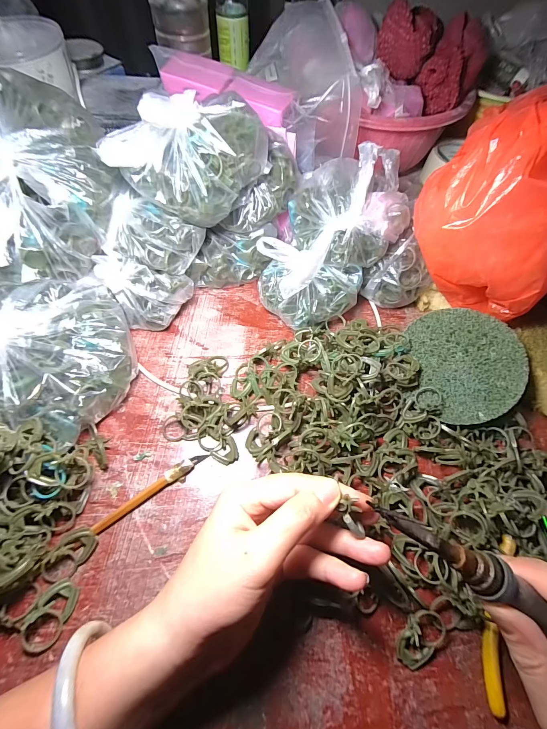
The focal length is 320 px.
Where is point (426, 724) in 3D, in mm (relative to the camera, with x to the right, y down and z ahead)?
(98, 231, 203)

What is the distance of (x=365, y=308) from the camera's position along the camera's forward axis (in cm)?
37.2

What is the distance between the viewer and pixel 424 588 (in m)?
0.237

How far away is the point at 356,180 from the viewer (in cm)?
29.8

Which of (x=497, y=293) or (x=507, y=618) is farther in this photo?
(x=497, y=293)

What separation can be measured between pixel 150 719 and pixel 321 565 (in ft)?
0.380

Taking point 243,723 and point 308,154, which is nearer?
point 243,723

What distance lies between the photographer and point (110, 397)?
28.1 cm

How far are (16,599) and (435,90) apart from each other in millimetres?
649

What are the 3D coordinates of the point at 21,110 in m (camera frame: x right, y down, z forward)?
(-0.213, -0.215, 0.268)

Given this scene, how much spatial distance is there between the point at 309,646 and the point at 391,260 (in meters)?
0.338

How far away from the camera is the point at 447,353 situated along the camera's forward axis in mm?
299

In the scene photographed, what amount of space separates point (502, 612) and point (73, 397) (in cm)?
30.9

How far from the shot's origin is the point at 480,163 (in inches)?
9.04

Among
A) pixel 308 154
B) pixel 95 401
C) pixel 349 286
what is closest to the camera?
pixel 95 401

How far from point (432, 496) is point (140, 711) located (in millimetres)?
239

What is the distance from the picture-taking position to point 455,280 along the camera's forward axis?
0.281m

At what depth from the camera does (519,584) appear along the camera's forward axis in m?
0.168

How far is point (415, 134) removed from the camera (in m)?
0.413

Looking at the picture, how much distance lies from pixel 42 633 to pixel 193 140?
0.379 metres

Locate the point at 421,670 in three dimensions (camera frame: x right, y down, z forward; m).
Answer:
(0.100, 0.207, 0.214)

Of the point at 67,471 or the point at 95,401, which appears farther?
the point at 95,401

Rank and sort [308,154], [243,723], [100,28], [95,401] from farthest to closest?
[100,28], [308,154], [95,401], [243,723]
